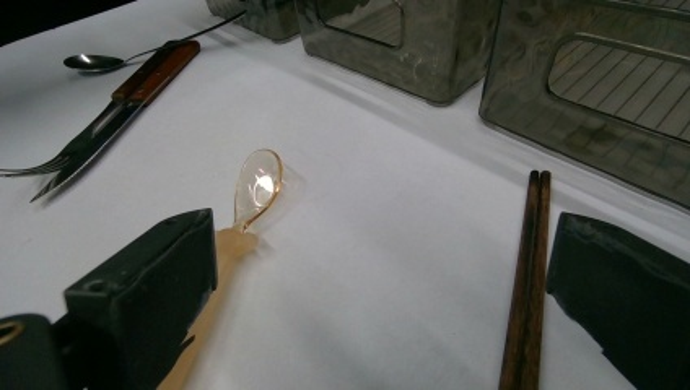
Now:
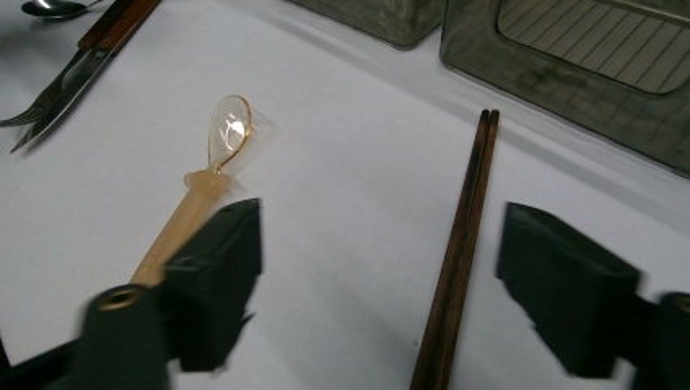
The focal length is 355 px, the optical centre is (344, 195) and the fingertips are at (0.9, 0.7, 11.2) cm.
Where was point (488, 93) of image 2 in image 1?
[535, 152]
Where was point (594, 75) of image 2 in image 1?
[654, 134]
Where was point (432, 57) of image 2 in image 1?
[470, 114]
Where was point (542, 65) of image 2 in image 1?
[595, 123]
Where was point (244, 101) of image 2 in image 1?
[276, 155]
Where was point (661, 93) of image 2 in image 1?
out of view
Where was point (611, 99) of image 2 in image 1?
[677, 161]
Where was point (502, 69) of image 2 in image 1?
[548, 127]
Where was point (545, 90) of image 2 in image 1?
[600, 150]
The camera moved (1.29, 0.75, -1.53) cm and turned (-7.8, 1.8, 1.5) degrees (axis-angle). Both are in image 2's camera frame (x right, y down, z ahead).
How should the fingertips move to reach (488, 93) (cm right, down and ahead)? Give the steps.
Match in image 1: (535, 152)
Lens distortion: small
Corrected for the turn = (535, 152) rotated by (7.8, -1.8, -1.5) degrees = (524, 98)
Shift in x = 524 - 488 = 36 px
Pixels from centre = 524 - 344 = 180 px
Depth = (focal length * move right - pixels from centre * move ahead) / shift = (355 * 1.29 - 180 * (-1.53)) / 36 = (457.95 - (-275.4)) / 36 = 733.35 / 36 = 20.4 cm
Right of the camera = (x - centre x) * depth / focal length = (488 - 344) * 20.4 / 355 = 8.3 cm
Down from the camera = (y - centre y) * depth / focal length = (93 - 195) * 20.4 / 355 = -5.9 cm
Offset = (right, down, depth) - fingertips = (8.3, -5.9, 20.4) - (0.9, 0.7, 11.2) = (7.4, -6.6, 9.2) cm
Between the fingers? no
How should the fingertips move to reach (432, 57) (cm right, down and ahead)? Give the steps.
Match in image 1: (470, 114)
Lens distortion: small
Corrected for the turn = (470, 114) rotated by (7.8, -1.8, -1.5) degrees = (460, 59)
Shift in x = 460 - 432 = 28 px
Pixels from centre = 460 - 344 = 116 px
Depth = (focal length * move right - pixels from centre * move ahead) / shift = (355 * 1.29 - 116 * (-1.53)) / 28 = (457.95 - (-177.48)) / 28 = 635.43 / 28 = 22.7 cm
Right of the camera = (x - centre x) * depth / focal length = (432 - 344) * 22.7 / 355 = 5.6 cm
Down from the camera = (y - centre y) * depth / focal length = (57 - 195) * 22.7 / 355 = -8.8 cm
Offset = (right, down, depth) - fingertips = (5.6, -8.8, 22.7) - (0.9, 0.7, 11.2) = (4.7, -9.5, 11.5) cm
Between the fingers? no
